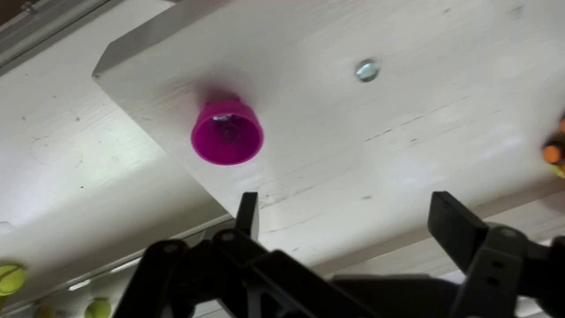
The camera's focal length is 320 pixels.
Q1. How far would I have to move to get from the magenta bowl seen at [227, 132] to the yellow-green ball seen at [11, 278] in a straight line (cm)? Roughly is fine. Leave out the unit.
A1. 75

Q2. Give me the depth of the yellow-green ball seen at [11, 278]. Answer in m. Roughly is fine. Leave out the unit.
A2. 0.71

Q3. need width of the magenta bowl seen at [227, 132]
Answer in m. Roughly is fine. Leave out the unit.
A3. 0.05

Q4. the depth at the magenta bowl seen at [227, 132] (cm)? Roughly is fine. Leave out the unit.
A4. 28

